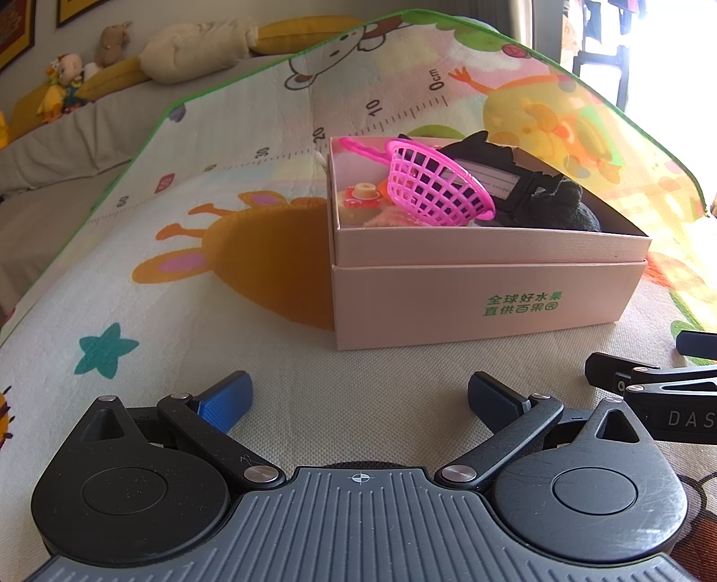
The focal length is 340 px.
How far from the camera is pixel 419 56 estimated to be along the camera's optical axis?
42.9 cm

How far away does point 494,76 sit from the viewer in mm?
384

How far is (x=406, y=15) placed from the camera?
1.530 ft

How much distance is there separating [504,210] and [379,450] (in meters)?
0.153

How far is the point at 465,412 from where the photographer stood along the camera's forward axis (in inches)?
5.59

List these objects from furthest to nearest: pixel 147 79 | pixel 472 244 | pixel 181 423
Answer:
pixel 147 79 → pixel 472 244 → pixel 181 423

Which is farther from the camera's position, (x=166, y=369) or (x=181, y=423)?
(x=166, y=369)

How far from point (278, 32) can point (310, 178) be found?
30.80 inches

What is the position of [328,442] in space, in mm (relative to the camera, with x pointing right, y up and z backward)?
(-13, -62, -132)

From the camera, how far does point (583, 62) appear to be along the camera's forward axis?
6.391ft

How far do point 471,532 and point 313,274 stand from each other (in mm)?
197

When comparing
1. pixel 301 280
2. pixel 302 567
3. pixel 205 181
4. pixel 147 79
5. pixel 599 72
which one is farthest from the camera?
pixel 599 72

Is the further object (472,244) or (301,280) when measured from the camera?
(301,280)

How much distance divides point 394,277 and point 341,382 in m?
0.056

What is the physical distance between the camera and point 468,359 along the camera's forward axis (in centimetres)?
16.8

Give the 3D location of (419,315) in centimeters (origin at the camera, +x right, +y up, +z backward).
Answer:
(2.9, -1.0, -16.1)

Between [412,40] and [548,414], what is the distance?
59.2cm

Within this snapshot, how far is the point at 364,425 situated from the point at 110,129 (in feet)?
4.395

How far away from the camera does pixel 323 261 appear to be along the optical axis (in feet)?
0.789

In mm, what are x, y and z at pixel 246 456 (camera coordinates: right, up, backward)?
(-26, -37, -67)

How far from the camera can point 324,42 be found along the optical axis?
1.744ft

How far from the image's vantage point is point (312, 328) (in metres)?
0.187

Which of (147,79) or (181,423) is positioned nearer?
(181,423)
